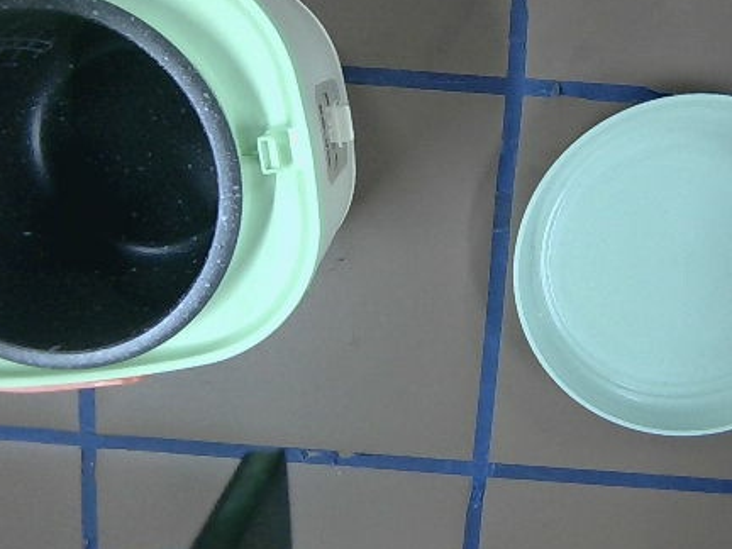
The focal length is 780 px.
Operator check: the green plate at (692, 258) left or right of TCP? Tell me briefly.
Easy: right.
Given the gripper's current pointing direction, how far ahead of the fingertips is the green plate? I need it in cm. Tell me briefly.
Still 29.9 cm.
